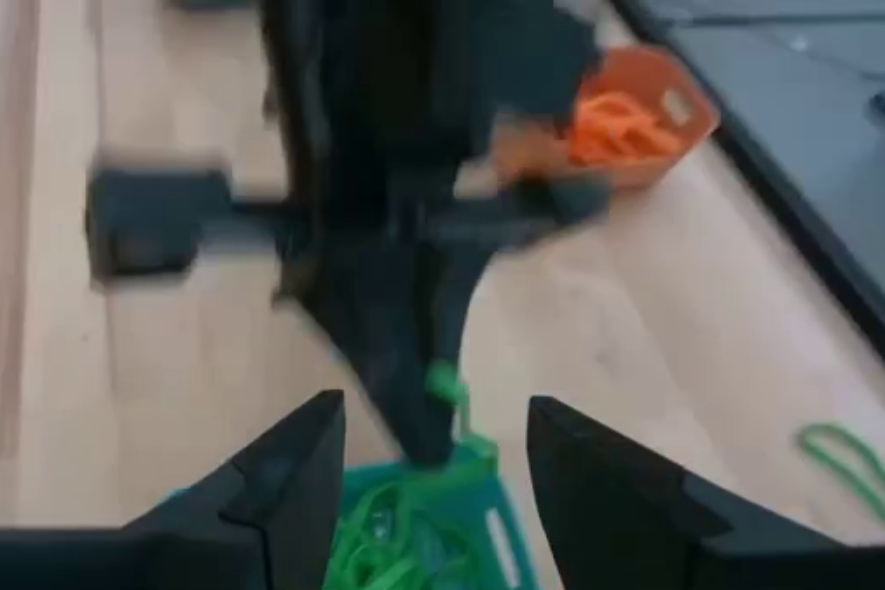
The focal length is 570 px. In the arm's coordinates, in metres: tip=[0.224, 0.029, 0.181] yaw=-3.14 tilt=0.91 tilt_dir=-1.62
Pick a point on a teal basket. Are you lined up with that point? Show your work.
Teal basket: pixel (468, 507)
Going straight down, the gripper lands at: (389, 555)
Error right in the image ≈ 0.038 m
Error up in the image ≈ 0.023 m
Image right, in the arm's axes = (cos(yaw), sin(yaw)) = (cos(-3.14), sin(-3.14)) = (-1.000, -0.002)
Image up, in the arm's axes = (-sin(yaw), cos(yaw)) = (0.002, -1.000)
Move = error right · image right + error up · image up = 0.038 · (-1.000, -0.002) + 0.023 · (0.002, -1.000) = (-0.038, -0.023) m
Goal = tip + move = (0.224, 0.029) + (-0.038, -0.023) = (0.186, 0.006) m
Length of the move = √((-0.038)² + (-0.023)²) = 0.044 m
Lined up (within 0.02 m)? 0.044 ≥ 0.02, so no
